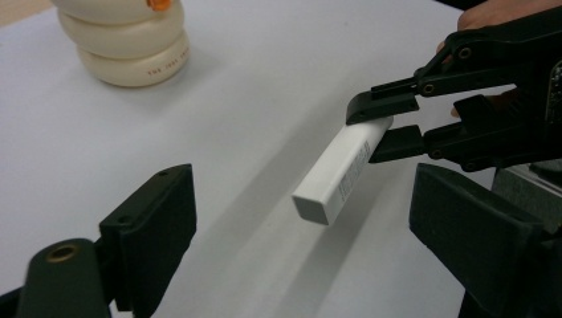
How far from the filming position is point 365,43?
365 millimetres

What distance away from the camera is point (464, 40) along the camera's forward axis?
13.8 centimetres

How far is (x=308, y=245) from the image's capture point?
0.701 ft

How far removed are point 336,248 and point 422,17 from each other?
37.5 centimetres

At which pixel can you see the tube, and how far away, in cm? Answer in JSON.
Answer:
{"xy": [343, 170], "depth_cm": 15.1}

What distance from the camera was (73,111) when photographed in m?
0.256

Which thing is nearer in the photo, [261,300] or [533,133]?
[533,133]

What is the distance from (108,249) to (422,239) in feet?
0.300

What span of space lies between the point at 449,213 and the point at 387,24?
1.267 feet

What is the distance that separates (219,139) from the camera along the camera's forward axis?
0.258 meters

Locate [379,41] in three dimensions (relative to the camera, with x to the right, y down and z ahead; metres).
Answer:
(0.130, -0.151, 0.370)

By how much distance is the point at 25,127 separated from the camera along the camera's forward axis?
0.242 meters

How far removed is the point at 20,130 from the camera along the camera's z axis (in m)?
0.240

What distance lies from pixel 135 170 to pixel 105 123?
5.9 cm

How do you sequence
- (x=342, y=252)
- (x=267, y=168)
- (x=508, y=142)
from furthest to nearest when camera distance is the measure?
(x=267, y=168)
(x=342, y=252)
(x=508, y=142)

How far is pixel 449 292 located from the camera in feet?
0.677

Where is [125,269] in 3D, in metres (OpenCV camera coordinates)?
(-0.035, 0.025, 0.064)

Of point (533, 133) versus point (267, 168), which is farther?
point (267, 168)
